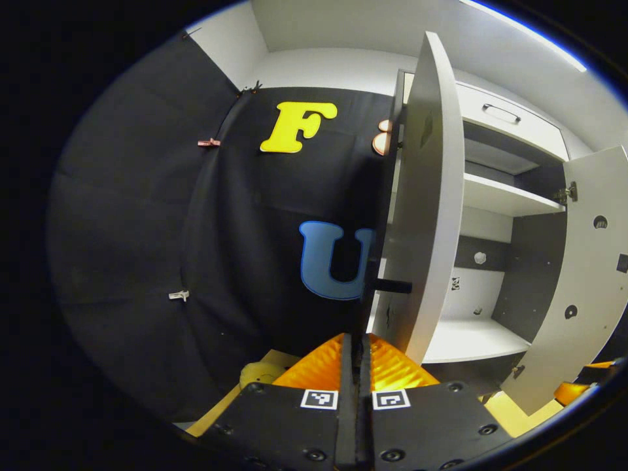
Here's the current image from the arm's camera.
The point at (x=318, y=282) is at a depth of 761 mm.
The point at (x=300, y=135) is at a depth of 778 mm.
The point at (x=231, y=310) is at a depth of 823 mm.
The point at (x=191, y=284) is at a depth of 769 mm.
